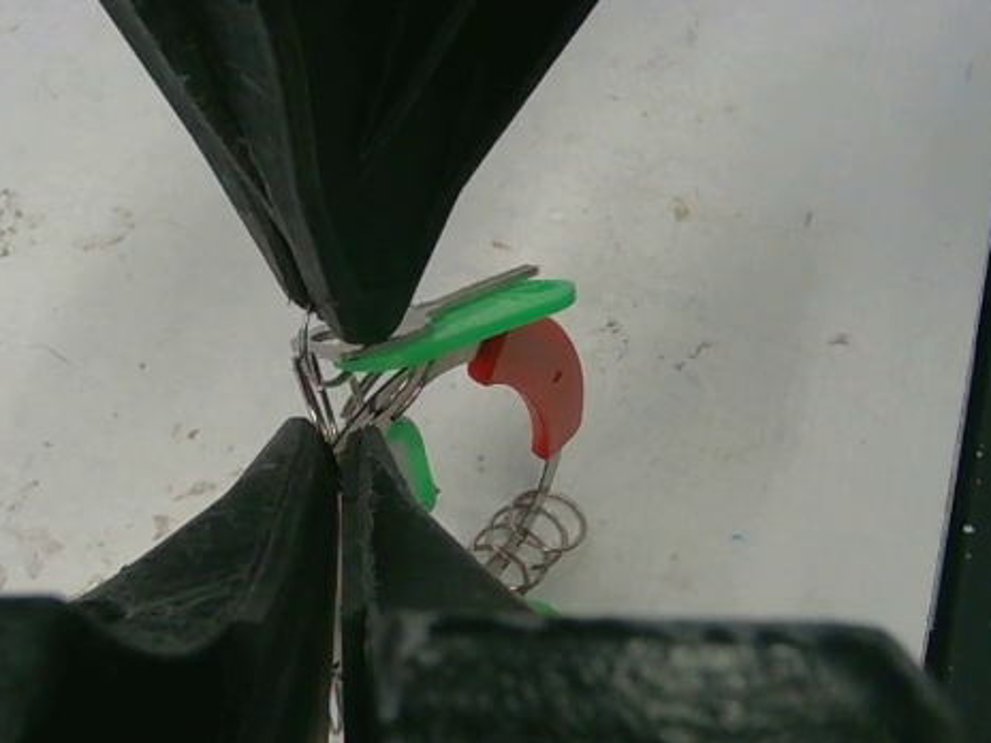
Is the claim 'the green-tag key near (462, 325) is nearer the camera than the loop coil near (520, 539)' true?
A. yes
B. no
A.
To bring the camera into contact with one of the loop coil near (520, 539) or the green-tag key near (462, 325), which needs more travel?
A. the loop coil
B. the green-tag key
A.
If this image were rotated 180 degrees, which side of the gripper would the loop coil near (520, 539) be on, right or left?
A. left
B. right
A.
